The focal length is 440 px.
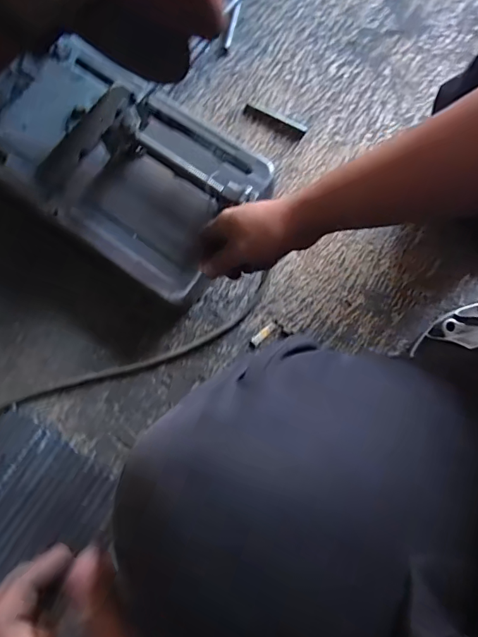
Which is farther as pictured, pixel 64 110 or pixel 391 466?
pixel 64 110

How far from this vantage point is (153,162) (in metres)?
0.621

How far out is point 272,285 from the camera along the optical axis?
0.672 m

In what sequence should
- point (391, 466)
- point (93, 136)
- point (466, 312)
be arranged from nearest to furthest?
1. point (391, 466)
2. point (93, 136)
3. point (466, 312)

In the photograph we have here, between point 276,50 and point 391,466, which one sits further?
point 276,50

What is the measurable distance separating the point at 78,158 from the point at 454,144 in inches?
19.37

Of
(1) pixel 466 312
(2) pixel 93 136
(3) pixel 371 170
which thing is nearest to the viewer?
(3) pixel 371 170

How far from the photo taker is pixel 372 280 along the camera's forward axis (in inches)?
26.73

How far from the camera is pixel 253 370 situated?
0.853 ft

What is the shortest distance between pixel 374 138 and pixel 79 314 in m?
0.548

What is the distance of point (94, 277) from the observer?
2.150 ft

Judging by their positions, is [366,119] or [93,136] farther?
[366,119]

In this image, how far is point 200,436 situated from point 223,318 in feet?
1.484

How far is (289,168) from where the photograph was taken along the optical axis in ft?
2.241

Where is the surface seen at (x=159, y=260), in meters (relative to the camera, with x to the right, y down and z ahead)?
(-0.112, -0.086, 0.611)

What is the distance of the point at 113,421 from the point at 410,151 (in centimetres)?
52.3

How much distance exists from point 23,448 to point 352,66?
783 mm

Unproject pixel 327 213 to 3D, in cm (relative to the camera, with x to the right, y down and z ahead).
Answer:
(7.8, -9.6, 38.4)

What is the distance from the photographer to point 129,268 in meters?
0.611

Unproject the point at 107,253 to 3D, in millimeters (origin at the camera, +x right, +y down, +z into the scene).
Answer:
(-186, -97, 612)

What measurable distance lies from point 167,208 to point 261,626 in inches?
20.15

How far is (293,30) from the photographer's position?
28.20 inches

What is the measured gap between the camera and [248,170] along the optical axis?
0.617 m
